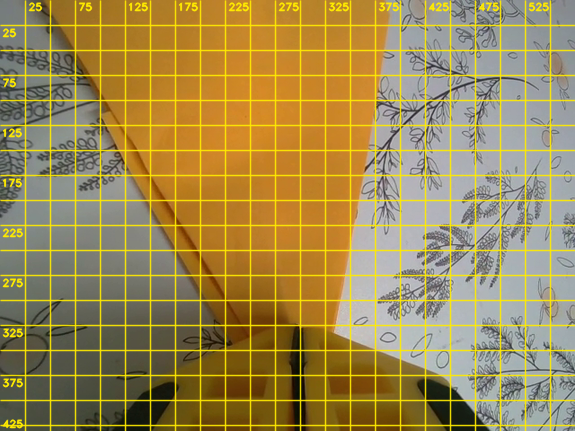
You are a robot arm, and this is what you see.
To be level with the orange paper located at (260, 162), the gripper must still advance 1 inch.
